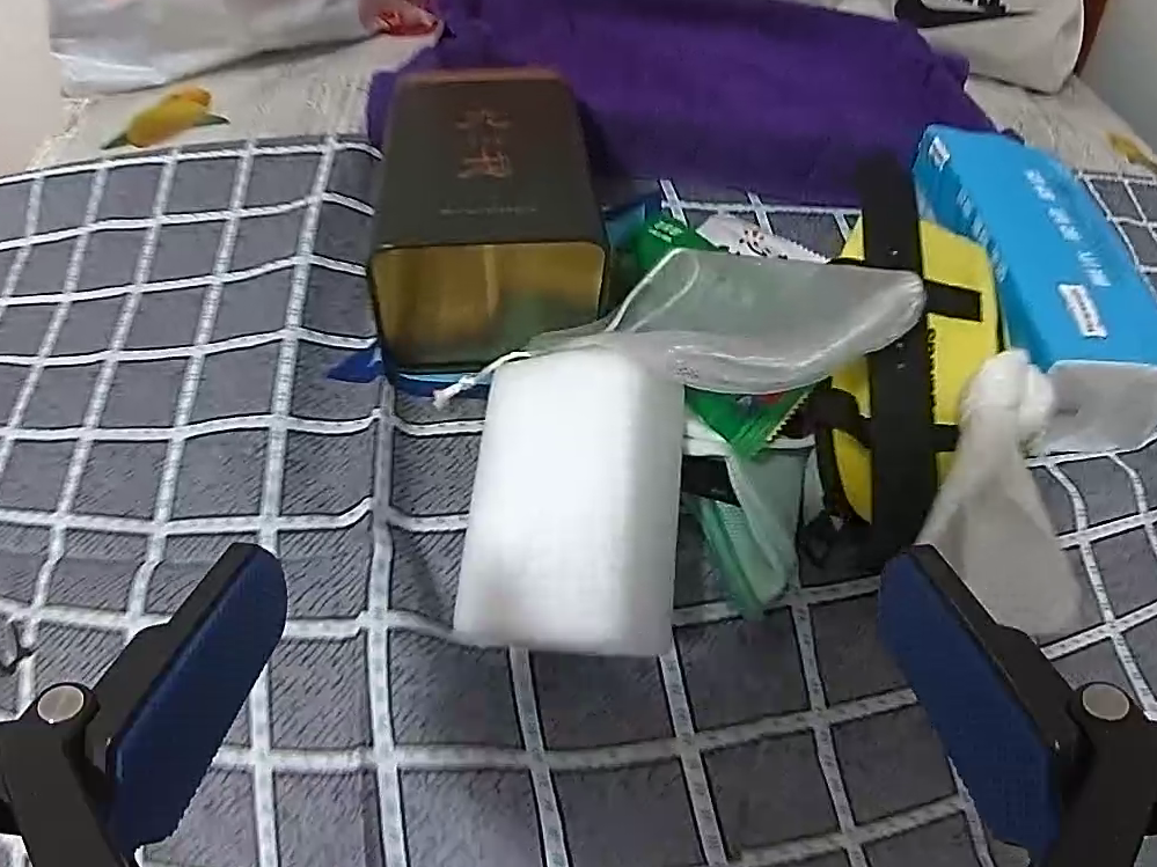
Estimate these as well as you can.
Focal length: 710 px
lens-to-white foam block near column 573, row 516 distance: 18 cm
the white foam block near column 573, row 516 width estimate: 5 cm
